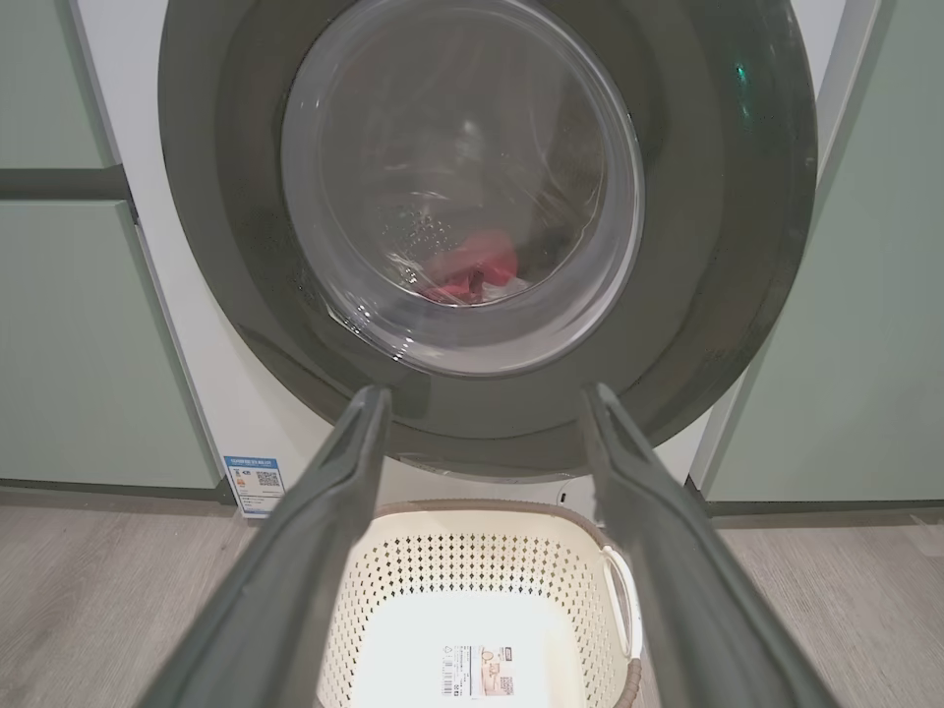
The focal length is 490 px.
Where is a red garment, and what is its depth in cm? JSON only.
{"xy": [481, 262], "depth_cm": 50.8}
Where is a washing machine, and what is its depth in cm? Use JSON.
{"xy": [472, 190], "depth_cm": 46.5}
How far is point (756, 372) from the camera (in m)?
0.556
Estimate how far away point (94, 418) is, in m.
0.585
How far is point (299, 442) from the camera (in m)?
0.603
